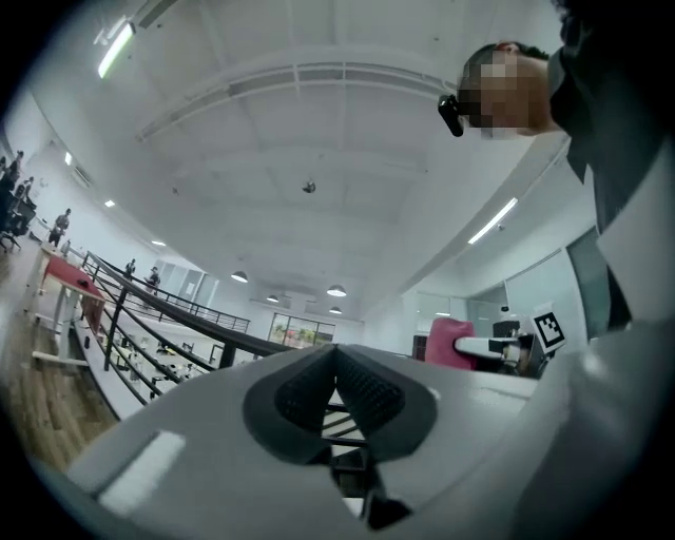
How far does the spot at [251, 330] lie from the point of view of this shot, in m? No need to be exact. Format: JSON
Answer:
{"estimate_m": 7.1}
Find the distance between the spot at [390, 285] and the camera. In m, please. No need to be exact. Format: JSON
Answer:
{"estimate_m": 3.1}
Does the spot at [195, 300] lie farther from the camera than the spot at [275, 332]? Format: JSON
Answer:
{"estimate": false}
